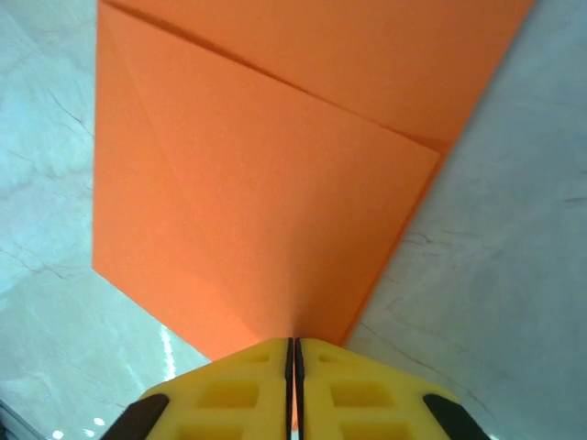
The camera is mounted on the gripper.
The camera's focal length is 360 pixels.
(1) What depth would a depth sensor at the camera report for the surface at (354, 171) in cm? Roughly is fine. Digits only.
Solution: 7
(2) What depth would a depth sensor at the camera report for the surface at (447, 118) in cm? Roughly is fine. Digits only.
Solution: 6
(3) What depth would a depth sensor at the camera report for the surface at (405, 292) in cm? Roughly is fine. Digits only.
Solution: 8
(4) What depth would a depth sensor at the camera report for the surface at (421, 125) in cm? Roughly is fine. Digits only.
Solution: 6
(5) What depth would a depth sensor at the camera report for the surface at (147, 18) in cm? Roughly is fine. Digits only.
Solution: 8
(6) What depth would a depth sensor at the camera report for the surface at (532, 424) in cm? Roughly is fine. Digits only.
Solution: 7
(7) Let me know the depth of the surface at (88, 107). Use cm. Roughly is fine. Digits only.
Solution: 11
